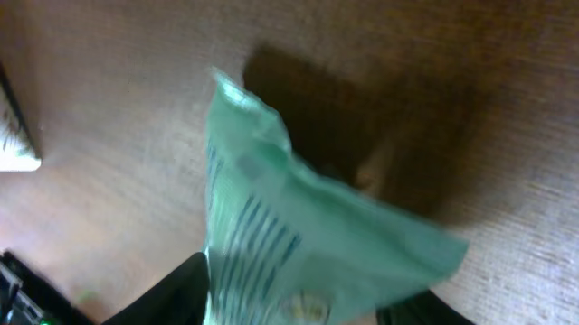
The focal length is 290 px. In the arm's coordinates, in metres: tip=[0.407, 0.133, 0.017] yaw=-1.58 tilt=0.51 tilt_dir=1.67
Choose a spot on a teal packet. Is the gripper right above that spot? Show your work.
Teal packet: at (320, 254)
Spot straight below the gripper: (286, 269)
Error right in the image ~ 0.014 m
Error up in the image ~ 0.021 m
Image right, in the arm's axes = (cos(yaw), sin(yaw)) = (cos(-1.58), sin(-1.58)) = (-0.009, -1.000)
Image up, in the arm's axes = (-sin(yaw), cos(yaw)) = (1.000, -0.009)
Move = error right * image right + error up * image up = 0.014 * (-0.009, -1.000) + 0.021 * (1.000, -0.009) = (0.021, -0.014) m
Goal = tip + move = (0.407, 0.133) + (0.021, -0.014) = (0.428, 0.119) m
Distance to move = sqrt(0.021**2 + (-0.014)**2) = 0.025 m
Lined up (within 0.02 m)? 0.025 >= 0.02, so no
